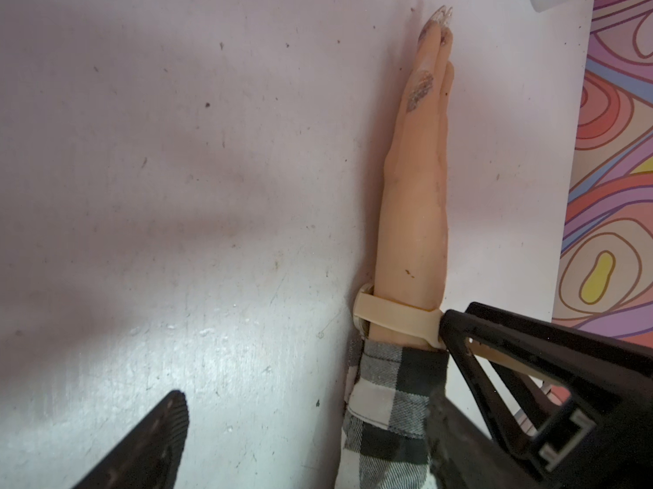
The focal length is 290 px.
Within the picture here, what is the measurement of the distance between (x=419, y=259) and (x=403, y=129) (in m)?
0.074

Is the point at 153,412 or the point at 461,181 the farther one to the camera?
the point at 461,181

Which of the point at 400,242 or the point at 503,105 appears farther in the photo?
the point at 503,105

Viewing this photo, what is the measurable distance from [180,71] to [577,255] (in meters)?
0.732

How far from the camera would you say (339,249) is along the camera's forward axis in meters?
0.183

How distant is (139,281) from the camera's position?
0.109m

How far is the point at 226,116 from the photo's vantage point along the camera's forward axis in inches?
4.91

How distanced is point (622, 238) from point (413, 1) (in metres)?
0.604

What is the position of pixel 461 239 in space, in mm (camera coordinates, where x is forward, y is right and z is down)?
(295, 128, -4)

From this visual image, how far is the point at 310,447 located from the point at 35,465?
0.139 m

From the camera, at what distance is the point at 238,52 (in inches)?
4.91

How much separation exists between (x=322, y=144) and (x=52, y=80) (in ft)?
0.378

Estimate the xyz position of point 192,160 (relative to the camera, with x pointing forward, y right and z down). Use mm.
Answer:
(117, -56, -33)

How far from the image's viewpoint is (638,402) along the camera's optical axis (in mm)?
118

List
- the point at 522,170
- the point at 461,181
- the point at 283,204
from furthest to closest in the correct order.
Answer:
the point at 522,170, the point at 461,181, the point at 283,204

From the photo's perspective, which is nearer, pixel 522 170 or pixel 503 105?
pixel 503 105

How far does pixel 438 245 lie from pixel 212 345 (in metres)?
0.140

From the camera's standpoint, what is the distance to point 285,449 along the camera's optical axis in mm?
173

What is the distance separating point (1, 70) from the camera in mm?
78

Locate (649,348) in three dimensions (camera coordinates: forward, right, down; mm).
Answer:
(155, 153, 46)

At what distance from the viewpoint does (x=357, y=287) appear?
0.653 feet

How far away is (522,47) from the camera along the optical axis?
349 millimetres

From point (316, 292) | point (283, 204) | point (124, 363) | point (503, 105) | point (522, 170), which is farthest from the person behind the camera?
point (522, 170)
